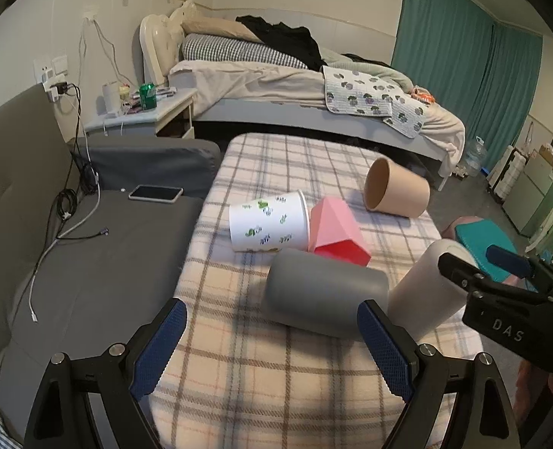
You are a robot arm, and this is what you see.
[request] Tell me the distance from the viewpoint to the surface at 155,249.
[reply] 49.7 centimeters
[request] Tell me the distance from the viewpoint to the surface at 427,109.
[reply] 112.7 centimeters
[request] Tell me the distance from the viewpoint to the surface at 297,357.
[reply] 19.0 centimeters
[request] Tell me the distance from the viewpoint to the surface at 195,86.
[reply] 109.3 centimeters
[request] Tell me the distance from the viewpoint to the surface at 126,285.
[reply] 41.6 centimeters
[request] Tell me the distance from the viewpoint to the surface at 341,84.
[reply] 109.9 centimeters
